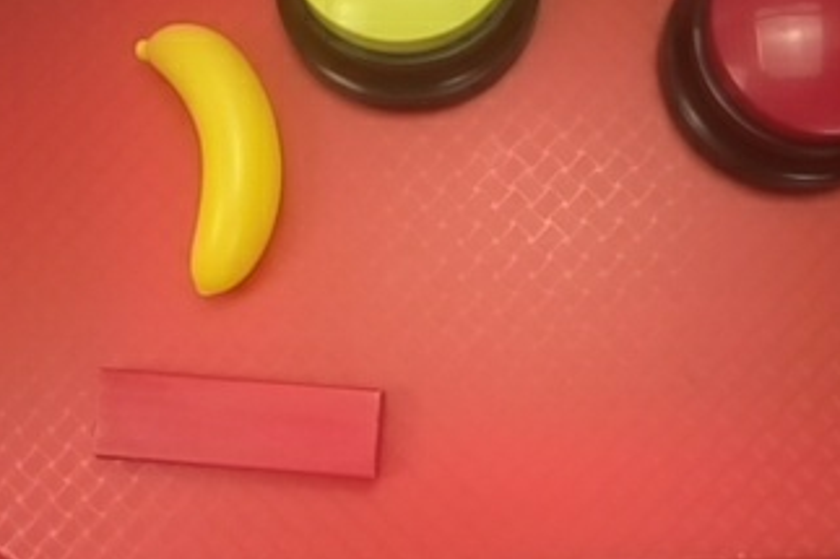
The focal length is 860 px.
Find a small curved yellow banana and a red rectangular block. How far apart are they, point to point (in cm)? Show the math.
Small curved yellow banana: pixel (227, 159), depth ≈ 26.8 cm
Red rectangular block: pixel (240, 425), depth ≈ 27.6 cm
Gap in the image plane ≈ 8.4 cm
Depth gap = 27.6 - 26.8 = 0.8 cm
Distance = √(gap in the image plane² + depth gap²) = √(8.4² + 0.8²) = 8.4 cm
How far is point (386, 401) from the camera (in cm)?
28.4
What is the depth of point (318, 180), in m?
0.286
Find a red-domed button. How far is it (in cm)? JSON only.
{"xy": [820, 27], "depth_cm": 25.6}
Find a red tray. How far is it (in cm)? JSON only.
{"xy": [742, 425], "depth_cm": 28.7}
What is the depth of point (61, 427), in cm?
28.3
